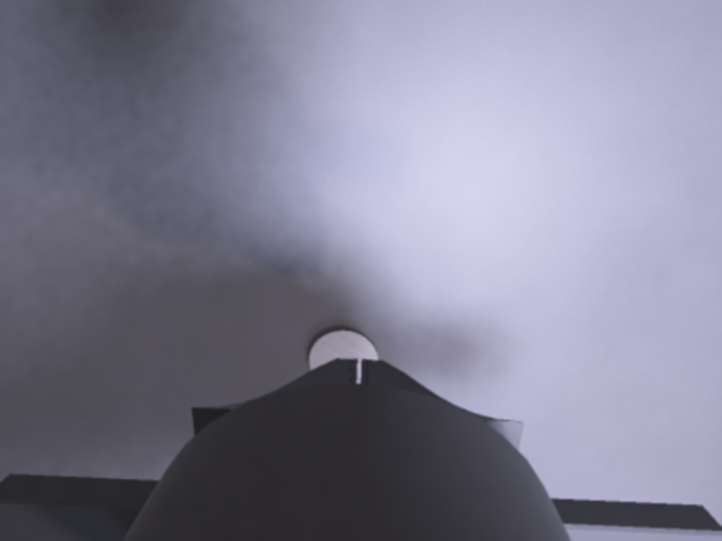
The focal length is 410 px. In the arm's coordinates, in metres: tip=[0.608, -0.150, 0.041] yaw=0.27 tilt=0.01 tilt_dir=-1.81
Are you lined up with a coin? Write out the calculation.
Coin: at (341, 347)
Spot straight below the gripper: (361, 323)
Gap right in the picture ≈ -0.007 m
Gap up in the picture ≈ -0.010 m
Picture right, in the arm's axes = (cos(yaw), sin(yaw)) = (cos(0.27), sin(0.27)) = (0.964, 0.267)
Picture up, in the arm's axes = (-sin(yaw), cos(yaw)) = (-0.267, 0.964)
Move = gap right × picture right + gap up × picture up = -0.007 × (0.964, 0.267) + (-0.010) × (-0.267, 0.964) = (-0.004, -0.012) m
New position = tip + move = (0.608, -0.150) + (-0.004, -0.012) = (0.604, -0.162) m
Distance to move = √((-0.004)² + (-0.012)²) = 0.013 m
Lined up (within 0.02 m)? 0.013 < 0.02, so yes
